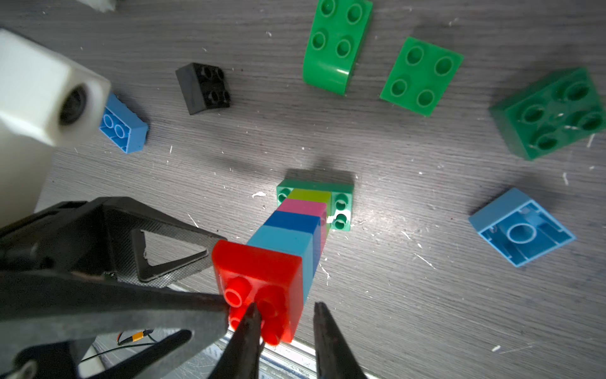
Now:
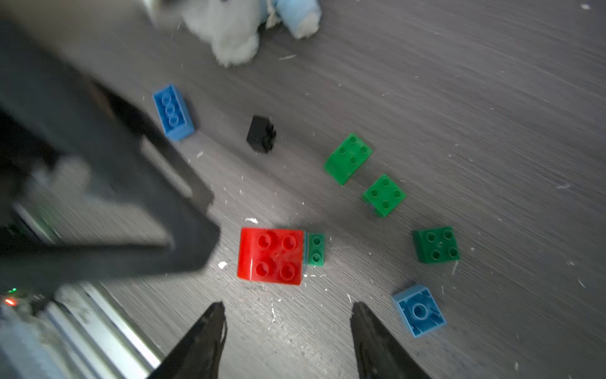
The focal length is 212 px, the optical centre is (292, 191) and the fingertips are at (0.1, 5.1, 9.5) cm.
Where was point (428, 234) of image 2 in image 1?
[525, 112]
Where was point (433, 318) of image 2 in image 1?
[549, 233]
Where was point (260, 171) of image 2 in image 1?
[235, 134]
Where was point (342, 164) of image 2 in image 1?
[328, 64]
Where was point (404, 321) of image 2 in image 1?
[494, 250]
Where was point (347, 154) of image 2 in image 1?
[329, 44]
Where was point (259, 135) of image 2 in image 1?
[196, 93]
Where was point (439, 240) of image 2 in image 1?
[554, 111]
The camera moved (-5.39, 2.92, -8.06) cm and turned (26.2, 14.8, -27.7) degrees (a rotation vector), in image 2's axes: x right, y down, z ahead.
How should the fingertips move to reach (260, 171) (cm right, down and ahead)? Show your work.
In image 1: (235, 134)
Lens distortion: small
Without the rotation = (235, 134) rotated by (-26.2, -14.8, 27.7) degrees = (189, 194)
Shift in x = 189 - 260 = -71 px
Pixels from centre = 189 - 292 = -103 px
Depth = (focal length · move right - pixels from centre · move ahead) / shift = (212 · (-5.39) - (-103) · (-8.06)) / (-71) = (-1142.68 - 830.18) / (-71) = -1972.86 / (-71) = 27.8 cm
Right of the camera ≈ -4.1 cm
Down from the camera ≈ -2.4 cm
From the fingertips = (right, down, depth) - fingertips = (-4.1, -2.4, 27.8) - (0.1, 5.1, 9.5) = (-4.2, -7.5, 18.3) cm
Between the fingers? no
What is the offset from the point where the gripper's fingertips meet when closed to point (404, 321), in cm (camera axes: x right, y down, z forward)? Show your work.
In image 1: (494, 250)
Lens distortion: small
Without the rotation = (494, 250) rotated by (-26.2, -14.8, 27.7) degrees = (382, 451)
Shift in y = 451 - 321 = 130 px
Pixels from centre = 451 - 191 = 260 px
Depth = (focal length · move down - pixels from centre · move ahead) / shift = (212 · 2.92 - 260 · (-8.06)) / 130 = (619.04 - (-2095.6)) / 130 = 2714.64 / 130 = 20.9 cm
Right of the camera ≈ 11.1 cm
Down from the camera ≈ 11.9 cm
From the fingertips = (right, down, depth) - fingertips = (11.1, 11.9, 20.9) - (0.1, 5.1, 9.5) = (11.0, 6.8, 11.4) cm
Between the fingers? no
